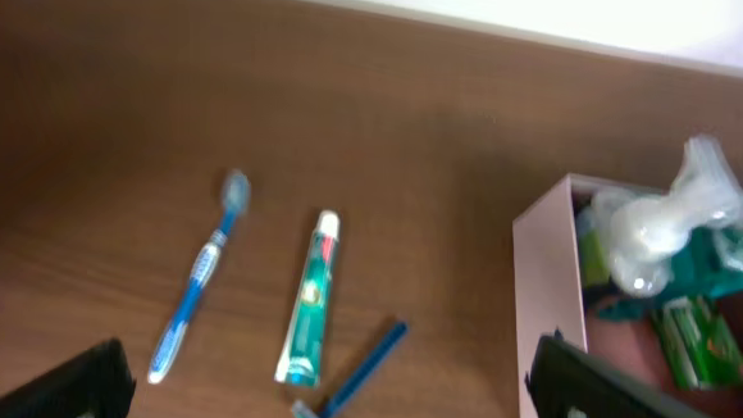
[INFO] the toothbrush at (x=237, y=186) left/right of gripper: Left.
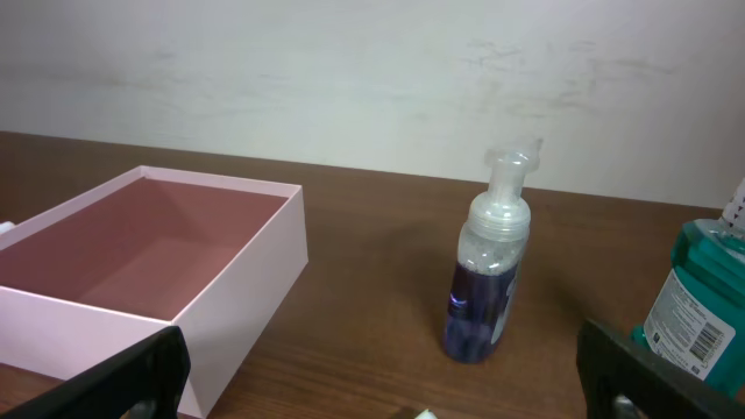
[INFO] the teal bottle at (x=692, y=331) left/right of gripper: Right.
